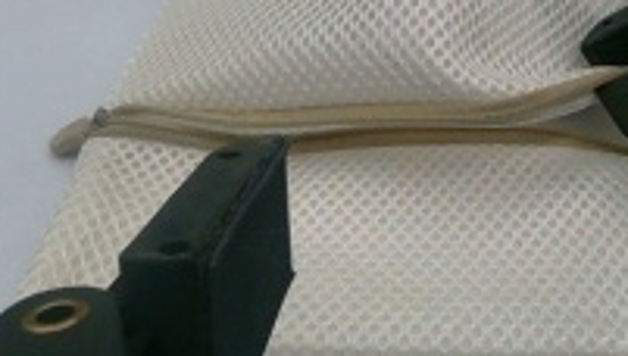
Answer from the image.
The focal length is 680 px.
Comparing how far the spot at pixel (x=517, y=45) and the spot at pixel (x=48, y=48) are from the camera, the nearer is the spot at pixel (x=517, y=45).
The beige zipper at pixel (x=379, y=117) lies at roughly 0.20 m from the camera.
Comparing the spot at pixel (x=245, y=163) and the spot at pixel (x=460, y=104), the more distant object is the spot at pixel (x=460, y=104).
Out of the spot at pixel (x=176, y=245) and the spot at pixel (x=517, y=332), closest to the camera is the spot at pixel (x=176, y=245).
